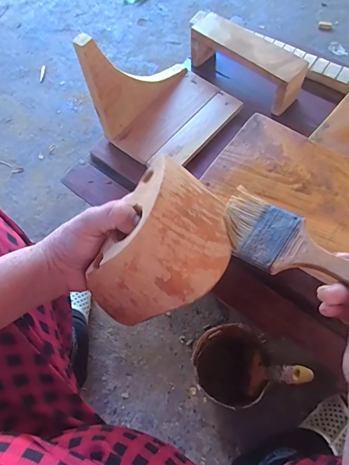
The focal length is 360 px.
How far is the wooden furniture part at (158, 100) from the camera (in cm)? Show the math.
Edges: (73, 40), (217, 132)
Real span ≈ 26.5 cm
Span in the image = √((217 − 73)² + (132 − 40)²) = 171 px
Distance = focal length × real span ÷ span in the image = 360 × 26.5 ÷ 171 = 55.8 cm
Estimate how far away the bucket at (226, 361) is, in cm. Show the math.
Edges: (232, 323), (232, 409)
Real span ≈ 14.0 cm
Span in the image = 409 − 323 = 86 px
Distance = focal length × real span ÷ span in the image = 360 × 14.0 ÷ 86 = 58.6 cm
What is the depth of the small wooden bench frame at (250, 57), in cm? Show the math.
Edges: (190, 33), (299, 92)
Real span ≈ 22.3 cm
Span in the image = √((299 − 190)² + (92 − 33)²) = 124 px
Distance = focal length × real span ÷ span in the image = 360 × 22.3 ÷ 124 = 64.7 cm
